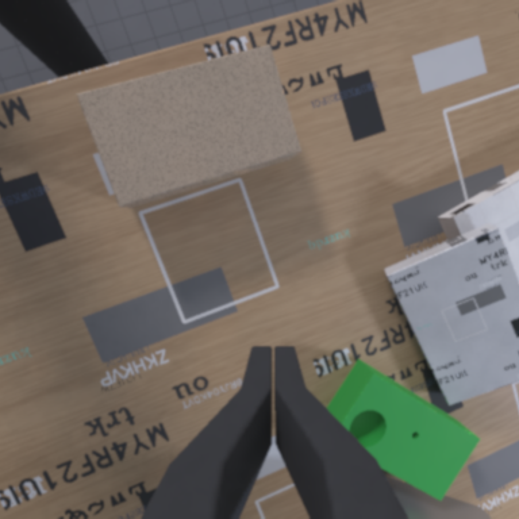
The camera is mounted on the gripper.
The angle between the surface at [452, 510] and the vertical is 0 degrees.
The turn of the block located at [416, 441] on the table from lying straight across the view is 33 degrees.
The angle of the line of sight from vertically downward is 10 degrees.
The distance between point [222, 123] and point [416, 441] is 0.230m.
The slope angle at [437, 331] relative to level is 20 degrees.
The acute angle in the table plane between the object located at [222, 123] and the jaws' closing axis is 17 degrees.
